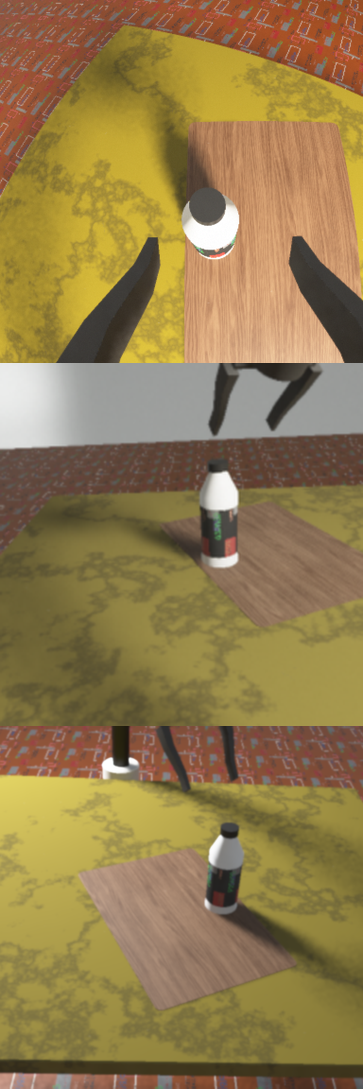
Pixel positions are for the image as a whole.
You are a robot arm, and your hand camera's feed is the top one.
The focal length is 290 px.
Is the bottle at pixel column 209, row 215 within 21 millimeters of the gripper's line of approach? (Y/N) Y.
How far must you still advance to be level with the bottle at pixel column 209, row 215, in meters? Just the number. 0.066
